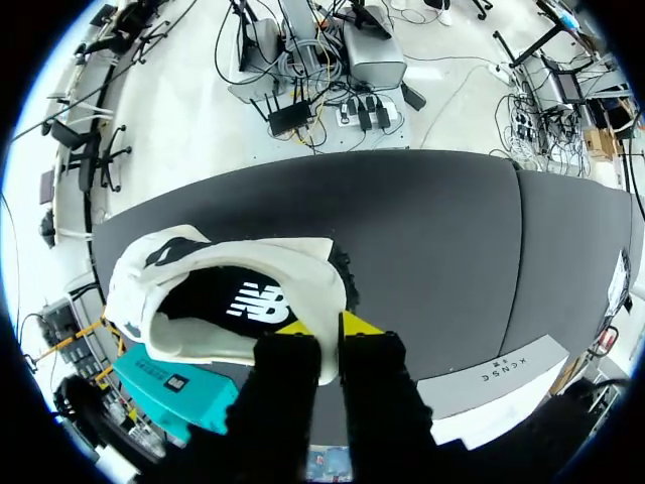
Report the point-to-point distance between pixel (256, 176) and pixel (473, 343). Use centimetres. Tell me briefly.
The distance from pixel (256, 176) to pixel (473, 343) is 46.3 cm.

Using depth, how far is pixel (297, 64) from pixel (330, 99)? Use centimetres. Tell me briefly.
Measured in 3D, the distance from pixel (297, 64) to pixel (330, 99) is 25.2 cm.

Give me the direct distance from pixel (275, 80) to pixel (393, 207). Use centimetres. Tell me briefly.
Measured in 3D, the distance from pixel (275, 80) to pixel (393, 207) is 84.1 cm.

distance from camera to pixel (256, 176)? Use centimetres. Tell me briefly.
Pixel (256, 176) appears at a camera distance of 28.7 cm.

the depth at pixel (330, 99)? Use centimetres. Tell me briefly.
The depth of pixel (330, 99) is 82.4 cm.

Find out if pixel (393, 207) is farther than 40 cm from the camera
no

